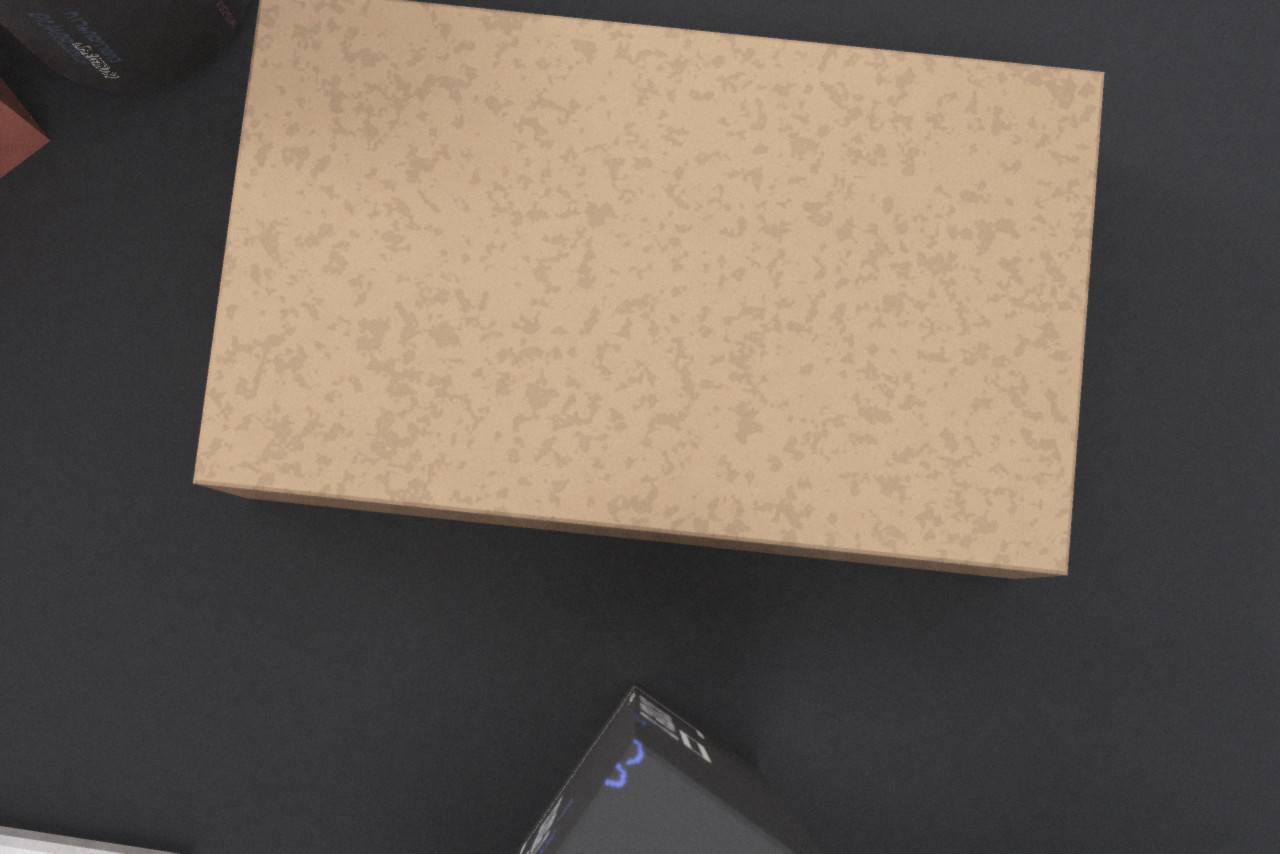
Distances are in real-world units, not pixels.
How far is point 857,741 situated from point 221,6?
234 millimetres

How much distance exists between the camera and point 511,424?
339 millimetres

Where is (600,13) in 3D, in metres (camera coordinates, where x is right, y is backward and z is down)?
(-0.010, -0.400, -0.105)

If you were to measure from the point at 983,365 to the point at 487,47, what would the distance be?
0.13 metres

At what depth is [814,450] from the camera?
13.33 inches

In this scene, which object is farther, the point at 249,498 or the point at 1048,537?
the point at 249,498

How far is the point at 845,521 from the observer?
0.34 m

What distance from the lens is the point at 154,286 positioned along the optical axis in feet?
1.28

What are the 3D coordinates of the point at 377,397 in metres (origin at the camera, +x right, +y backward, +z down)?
(-0.057, -0.340, -0.006)

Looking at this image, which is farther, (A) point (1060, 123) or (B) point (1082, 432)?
(B) point (1082, 432)

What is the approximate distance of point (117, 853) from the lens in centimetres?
36.4

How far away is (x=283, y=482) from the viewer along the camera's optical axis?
33.7 centimetres

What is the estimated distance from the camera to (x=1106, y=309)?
0.39 metres

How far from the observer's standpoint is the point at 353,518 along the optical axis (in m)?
0.39

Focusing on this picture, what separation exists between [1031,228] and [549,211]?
0.347ft

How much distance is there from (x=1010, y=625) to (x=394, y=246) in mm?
173

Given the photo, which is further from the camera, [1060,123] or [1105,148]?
[1105,148]

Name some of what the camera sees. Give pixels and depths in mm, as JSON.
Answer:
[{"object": "box", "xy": [657, 285], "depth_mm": 343}]
